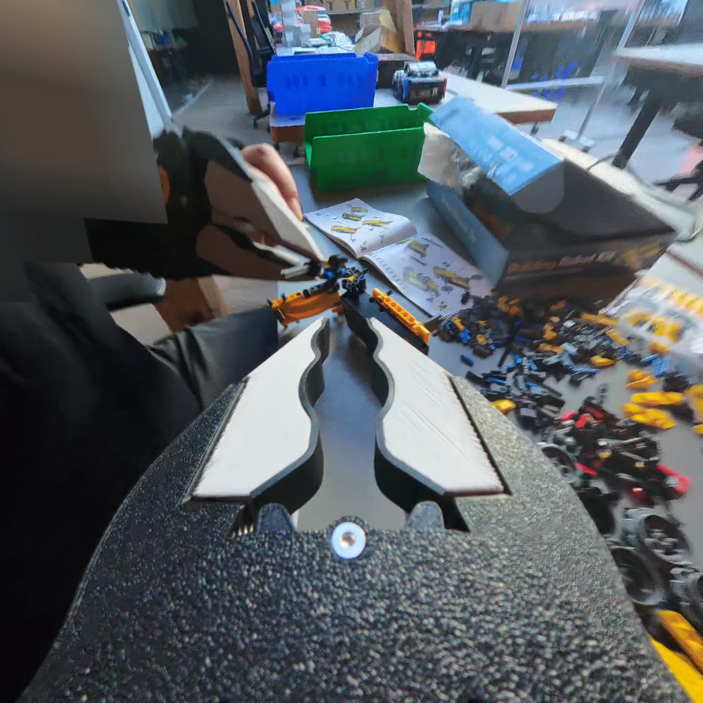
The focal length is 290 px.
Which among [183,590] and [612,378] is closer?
[183,590]

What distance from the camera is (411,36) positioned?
126.8 centimetres

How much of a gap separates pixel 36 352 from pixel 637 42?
5.692 metres

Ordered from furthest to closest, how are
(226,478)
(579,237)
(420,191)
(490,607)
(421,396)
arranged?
1. (420,191)
2. (579,237)
3. (421,396)
4. (226,478)
5. (490,607)

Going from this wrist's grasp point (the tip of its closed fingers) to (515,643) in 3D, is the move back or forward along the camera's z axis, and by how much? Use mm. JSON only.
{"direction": "back", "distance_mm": 112}

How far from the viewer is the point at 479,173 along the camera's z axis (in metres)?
0.420

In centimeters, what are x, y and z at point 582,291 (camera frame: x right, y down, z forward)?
(31.0, -8.1, 39.6)

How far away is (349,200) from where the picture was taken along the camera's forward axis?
1.991ft

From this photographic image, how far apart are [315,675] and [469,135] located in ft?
1.729

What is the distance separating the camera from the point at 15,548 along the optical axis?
0.187m

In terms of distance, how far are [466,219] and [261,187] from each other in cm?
37.0

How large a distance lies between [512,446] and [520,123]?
3.399 feet

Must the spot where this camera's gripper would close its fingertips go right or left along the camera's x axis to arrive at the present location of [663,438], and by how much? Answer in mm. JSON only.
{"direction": "right", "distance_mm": 278}

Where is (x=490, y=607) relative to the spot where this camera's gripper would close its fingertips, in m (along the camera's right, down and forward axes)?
(0.021, 0.052, -0.109)

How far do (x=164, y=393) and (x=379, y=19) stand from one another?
1.854 metres

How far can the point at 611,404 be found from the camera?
0.936 ft

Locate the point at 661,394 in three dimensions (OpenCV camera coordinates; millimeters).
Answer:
(302, 42, 287)

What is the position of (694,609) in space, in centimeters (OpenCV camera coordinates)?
(20.3, 15.3, 17.5)

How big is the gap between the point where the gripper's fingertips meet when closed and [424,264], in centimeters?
32.6

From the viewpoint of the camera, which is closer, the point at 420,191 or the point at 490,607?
the point at 490,607

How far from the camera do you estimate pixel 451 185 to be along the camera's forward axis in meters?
0.489

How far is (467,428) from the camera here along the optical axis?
3.09 inches

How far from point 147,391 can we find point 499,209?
52.4 cm

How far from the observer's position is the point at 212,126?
395.8 centimetres

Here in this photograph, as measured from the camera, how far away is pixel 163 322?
1.382 meters

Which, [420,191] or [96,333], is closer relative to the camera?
[96,333]

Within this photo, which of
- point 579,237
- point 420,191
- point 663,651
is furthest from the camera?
point 420,191
